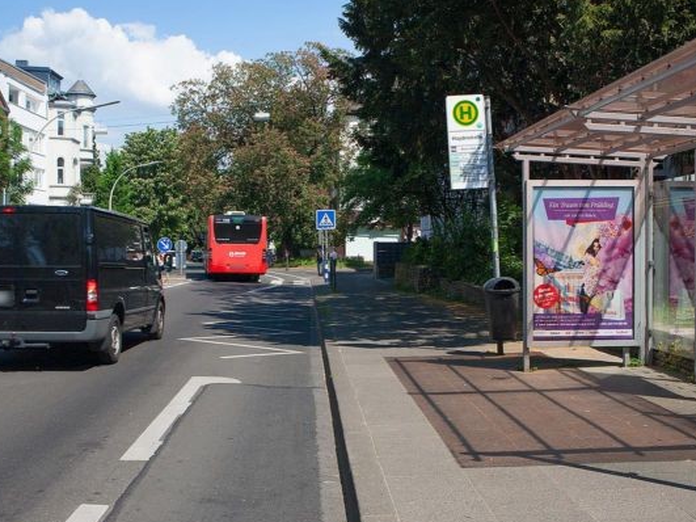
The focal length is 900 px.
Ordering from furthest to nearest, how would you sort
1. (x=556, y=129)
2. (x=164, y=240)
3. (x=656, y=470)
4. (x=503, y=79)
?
(x=164, y=240) → (x=503, y=79) → (x=556, y=129) → (x=656, y=470)

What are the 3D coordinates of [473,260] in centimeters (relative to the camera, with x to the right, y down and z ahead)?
(345, -2, 2482)

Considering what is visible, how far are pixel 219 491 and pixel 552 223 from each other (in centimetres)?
626

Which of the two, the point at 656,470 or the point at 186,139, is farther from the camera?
the point at 186,139

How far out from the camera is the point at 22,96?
2709 inches

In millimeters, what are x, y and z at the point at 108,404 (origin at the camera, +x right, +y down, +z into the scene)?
(-2668, 1596, 10024)

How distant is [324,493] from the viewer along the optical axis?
6562mm

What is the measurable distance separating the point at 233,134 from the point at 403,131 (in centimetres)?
5174

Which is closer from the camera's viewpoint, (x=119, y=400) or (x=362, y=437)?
(x=362, y=437)

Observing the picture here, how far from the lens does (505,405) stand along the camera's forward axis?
905 cm

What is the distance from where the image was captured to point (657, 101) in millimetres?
8268

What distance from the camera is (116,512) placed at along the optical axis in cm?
598

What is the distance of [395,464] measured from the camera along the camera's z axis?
674cm

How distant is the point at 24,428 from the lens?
28.2 ft

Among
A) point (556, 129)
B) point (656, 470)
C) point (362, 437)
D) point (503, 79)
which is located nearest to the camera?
point (656, 470)

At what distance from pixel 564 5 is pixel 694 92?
602cm

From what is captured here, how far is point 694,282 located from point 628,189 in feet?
5.29

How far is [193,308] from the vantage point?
25.8 meters

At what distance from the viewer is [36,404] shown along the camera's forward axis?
9922 mm

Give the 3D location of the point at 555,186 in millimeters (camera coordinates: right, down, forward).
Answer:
(2547, -911, 11155)

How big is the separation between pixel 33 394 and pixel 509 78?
11176 millimetres

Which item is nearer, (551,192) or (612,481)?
(612,481)

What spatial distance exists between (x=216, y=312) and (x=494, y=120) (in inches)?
351
